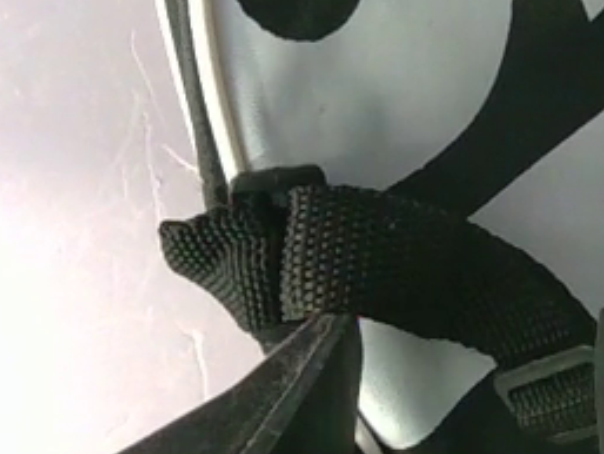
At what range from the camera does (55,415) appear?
775 mm

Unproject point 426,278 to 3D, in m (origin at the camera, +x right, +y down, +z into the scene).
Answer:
(0.020, 0.008, 0.158)

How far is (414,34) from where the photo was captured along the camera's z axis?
0.163 metres

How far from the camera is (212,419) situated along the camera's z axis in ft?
0.337

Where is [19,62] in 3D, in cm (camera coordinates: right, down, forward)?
(-20.0, -12.1, 78.4)

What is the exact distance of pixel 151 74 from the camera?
0.812 m

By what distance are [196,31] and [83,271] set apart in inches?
25.78

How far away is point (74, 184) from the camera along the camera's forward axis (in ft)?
2.589

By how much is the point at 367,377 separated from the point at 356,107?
0.139 ft

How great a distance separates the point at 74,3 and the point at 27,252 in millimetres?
189

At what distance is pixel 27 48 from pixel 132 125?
0.092 meters

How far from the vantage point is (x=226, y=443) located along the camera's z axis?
0.317ft

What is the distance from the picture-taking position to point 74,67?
795mm

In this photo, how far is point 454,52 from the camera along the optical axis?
16.6 cm

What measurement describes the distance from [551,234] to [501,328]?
0.085 ft

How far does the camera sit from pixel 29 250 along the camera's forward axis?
778mm

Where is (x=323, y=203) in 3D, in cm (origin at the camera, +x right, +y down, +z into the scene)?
(0.4, -0.4, 15.2)

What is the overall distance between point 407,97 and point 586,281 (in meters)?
0.052
